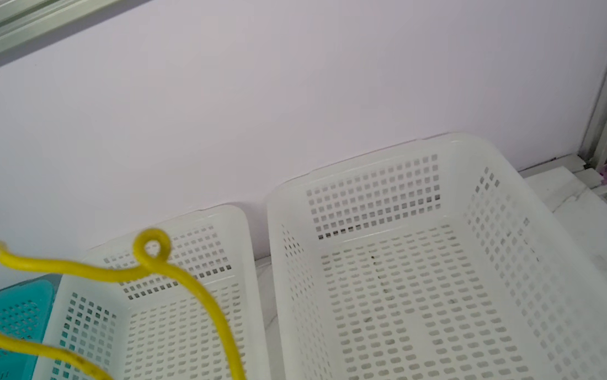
point (408, 360) depth from viewpoint: 0.413 meters.
measured distance point (408, 360) to point (18, 116): 0.468 meters.
point (171, 330) vs point (601, 305) depth delta: 0.156 meters.
deeper of point (501, 89) and point (18, 116): Point (501, 89).
lens-to-point (207, 338) distance: 0.467 meters.
